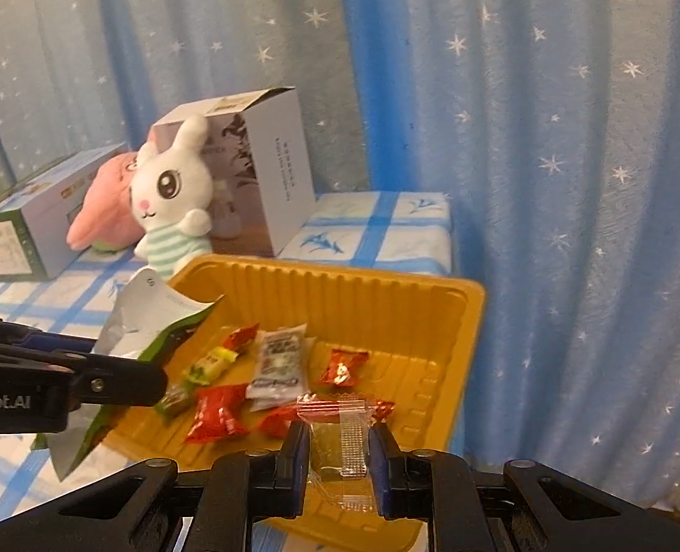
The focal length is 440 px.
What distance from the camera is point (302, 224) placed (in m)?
0.606

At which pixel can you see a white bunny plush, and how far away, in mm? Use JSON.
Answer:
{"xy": [171, 204], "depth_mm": 448}

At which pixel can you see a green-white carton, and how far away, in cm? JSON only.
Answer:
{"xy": [20, 228], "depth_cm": 54.8}

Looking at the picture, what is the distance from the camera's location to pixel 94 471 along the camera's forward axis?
308mm

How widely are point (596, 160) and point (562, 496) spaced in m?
0.541

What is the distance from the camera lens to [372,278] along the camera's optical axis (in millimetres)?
355

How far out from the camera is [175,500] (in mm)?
79

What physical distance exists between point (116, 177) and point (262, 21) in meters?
0.302

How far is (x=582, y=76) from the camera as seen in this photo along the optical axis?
0.457 meters

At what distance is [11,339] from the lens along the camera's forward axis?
0.154 metres

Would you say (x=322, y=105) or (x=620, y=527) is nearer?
(x=620, y=527)

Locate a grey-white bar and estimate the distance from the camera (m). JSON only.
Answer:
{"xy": [278, 367], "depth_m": 0.341}

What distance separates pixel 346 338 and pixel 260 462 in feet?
0.967

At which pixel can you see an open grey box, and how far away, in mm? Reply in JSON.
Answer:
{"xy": [260, 174], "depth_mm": 499}

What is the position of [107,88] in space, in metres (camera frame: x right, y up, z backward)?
(-0.491, 0.415, -0.819)

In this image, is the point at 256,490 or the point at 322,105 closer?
the point at 256,490

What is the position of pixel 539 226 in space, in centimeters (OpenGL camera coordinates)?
(28.3, 7.6, -59.9)

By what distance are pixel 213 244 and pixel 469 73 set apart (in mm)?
403

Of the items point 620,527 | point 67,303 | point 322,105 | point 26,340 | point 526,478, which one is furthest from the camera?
point 322,105

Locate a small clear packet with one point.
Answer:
(336, 438)

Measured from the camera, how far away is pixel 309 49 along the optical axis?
582 mm

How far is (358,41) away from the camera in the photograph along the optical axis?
58.7cm

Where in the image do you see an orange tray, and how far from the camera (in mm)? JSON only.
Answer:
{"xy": [399, 295], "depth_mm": 349}
